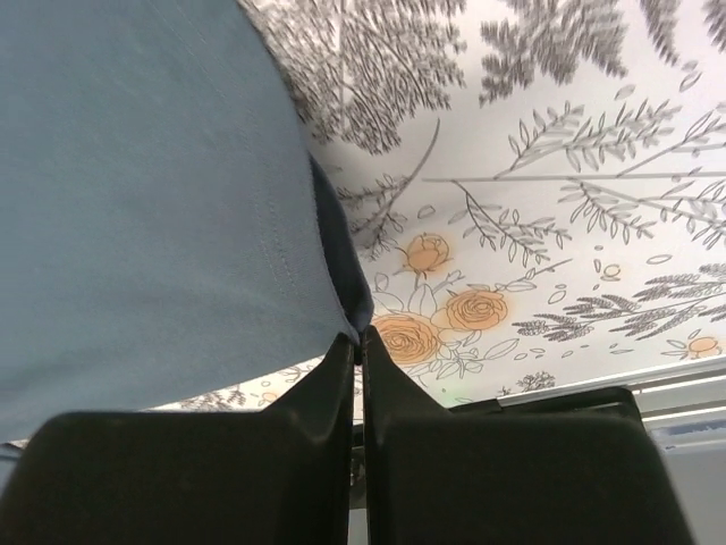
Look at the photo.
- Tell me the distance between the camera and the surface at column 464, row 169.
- About 15.2 centimetres
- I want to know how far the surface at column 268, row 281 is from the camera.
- About 18.6 centimetres
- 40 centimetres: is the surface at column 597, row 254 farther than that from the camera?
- No
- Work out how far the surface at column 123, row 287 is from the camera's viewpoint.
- About 19.9 centimetres
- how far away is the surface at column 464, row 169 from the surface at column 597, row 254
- About 6.5 centimetres
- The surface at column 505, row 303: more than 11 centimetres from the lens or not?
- Yes
